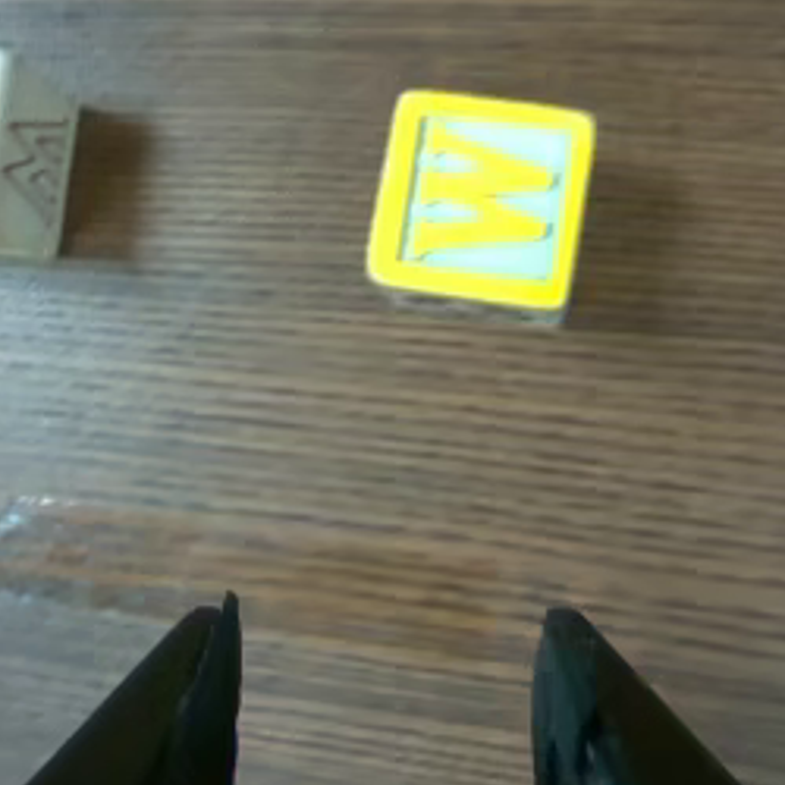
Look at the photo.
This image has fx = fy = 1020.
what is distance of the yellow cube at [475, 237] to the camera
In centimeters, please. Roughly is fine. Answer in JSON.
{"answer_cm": 15}
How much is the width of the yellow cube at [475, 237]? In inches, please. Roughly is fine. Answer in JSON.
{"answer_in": 1}
